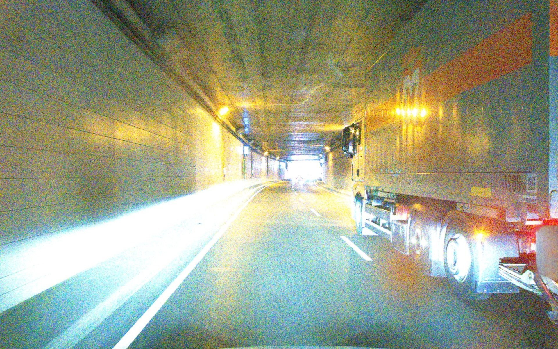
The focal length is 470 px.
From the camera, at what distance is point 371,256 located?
8.86 m

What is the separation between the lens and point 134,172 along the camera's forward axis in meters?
8.58

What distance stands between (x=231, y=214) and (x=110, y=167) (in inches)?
395

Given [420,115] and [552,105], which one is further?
[420,115]

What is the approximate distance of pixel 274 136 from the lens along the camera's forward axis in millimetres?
41842

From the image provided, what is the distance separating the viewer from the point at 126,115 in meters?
8.18

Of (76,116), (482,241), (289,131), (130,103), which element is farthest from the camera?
(289,131)

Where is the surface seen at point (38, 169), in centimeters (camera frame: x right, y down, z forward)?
(-266, -3, 510)

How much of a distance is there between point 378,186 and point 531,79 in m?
6.00

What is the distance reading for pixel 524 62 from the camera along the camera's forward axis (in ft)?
14.2

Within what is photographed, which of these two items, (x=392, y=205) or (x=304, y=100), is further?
(x=304, y=100)

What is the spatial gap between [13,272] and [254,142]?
1627 inches

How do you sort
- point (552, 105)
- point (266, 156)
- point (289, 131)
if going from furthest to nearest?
1. point (266, 156)
2. point (289, 131)
3. point (552, 105)

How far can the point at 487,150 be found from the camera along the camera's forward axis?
506 cm

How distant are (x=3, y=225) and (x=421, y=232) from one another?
5861mm

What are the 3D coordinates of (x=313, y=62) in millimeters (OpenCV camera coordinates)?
(873, -3068, 13842)

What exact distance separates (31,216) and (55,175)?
69 centimetres

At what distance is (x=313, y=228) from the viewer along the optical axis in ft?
43.2

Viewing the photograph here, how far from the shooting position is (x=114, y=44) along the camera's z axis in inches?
298

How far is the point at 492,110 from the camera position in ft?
16.3

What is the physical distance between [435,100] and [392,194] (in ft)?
9.49

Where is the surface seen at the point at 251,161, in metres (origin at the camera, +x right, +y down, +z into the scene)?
(-3.38, -1.01, 49.25)

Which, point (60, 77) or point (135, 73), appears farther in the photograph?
point (135, 73)
